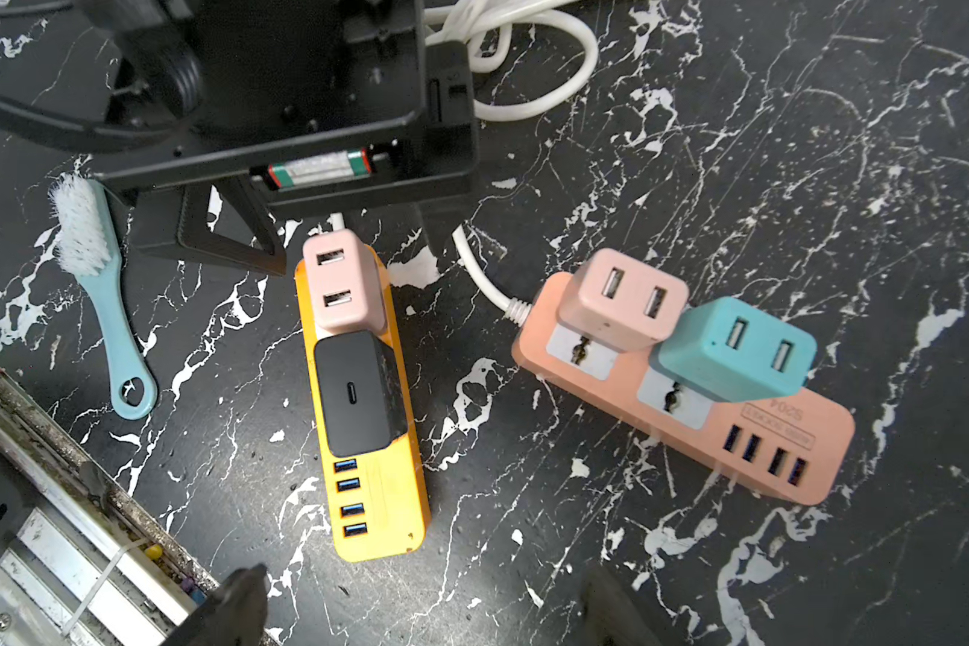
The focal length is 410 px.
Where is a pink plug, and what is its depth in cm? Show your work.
Pixel: (344, 284)
Opposite edges: (336, 230), (355, 330)
Span in the image = √((355 - 336)² + (330 - 230)²) = 102 px
Physical span ≈ 4.4 cm
Depth = focal length × physical span / span in the image = 410 × 4.4 / 102 = 17.7 cm
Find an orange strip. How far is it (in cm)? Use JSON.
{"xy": [381, 490], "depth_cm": 21.0}
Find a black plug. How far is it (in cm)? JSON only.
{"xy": [353, 392], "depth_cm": 17.8}
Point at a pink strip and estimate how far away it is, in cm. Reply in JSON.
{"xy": [821, 423], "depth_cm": 19.6}
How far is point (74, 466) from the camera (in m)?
0.267
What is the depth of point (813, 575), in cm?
21.6
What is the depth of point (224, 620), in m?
0.076
